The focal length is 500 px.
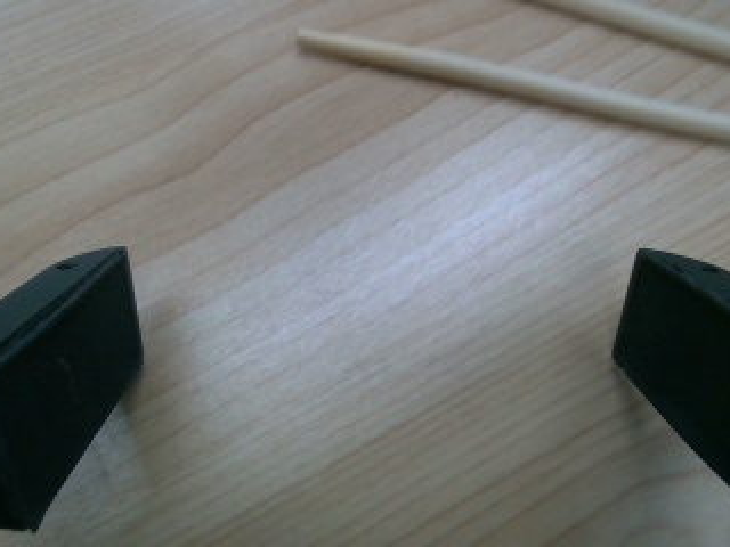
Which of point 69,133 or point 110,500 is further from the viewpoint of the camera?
point 69,133

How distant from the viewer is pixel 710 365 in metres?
0.071

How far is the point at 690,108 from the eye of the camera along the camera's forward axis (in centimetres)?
12.6

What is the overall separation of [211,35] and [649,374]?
0.126 metres

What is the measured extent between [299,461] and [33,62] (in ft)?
0.389

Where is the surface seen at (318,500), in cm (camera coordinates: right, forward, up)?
(-0.9, 9.1, -4.2)

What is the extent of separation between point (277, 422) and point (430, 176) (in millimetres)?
64

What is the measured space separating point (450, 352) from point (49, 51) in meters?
0.125

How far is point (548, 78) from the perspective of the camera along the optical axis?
127 millimetres

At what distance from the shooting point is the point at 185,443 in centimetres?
9.3

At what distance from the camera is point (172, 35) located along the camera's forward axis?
0.127 m

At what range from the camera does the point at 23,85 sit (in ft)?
0.392

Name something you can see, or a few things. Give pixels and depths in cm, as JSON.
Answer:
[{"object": "chopsticks", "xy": [571, 99], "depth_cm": 12.6}]

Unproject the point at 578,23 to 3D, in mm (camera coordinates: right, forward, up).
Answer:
(58, 135, 68)

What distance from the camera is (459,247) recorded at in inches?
4.34

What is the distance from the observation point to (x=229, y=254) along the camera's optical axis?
0.350 ft

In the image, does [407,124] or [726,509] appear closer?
[726,509]
